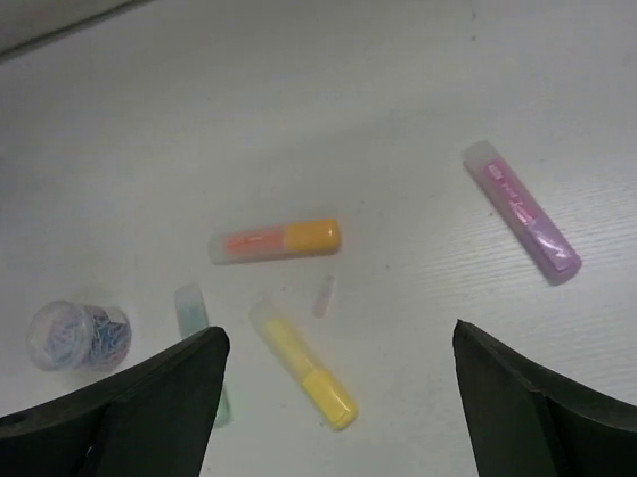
Turn this picture upside down. Is the pink marker at (522,211) then on the right or left of the orange marker at (279,241)?
A) left
B) right
=> A
If the pink marker at (522,211) and the orange marker at (279,241) were swept leftward together in the camera's view, which of the pink marker at (522,211) or the orange marker at (279,241) would be at the back, liable to be bumped from behind?
A) the pink marker
B) the orange marker
=> A
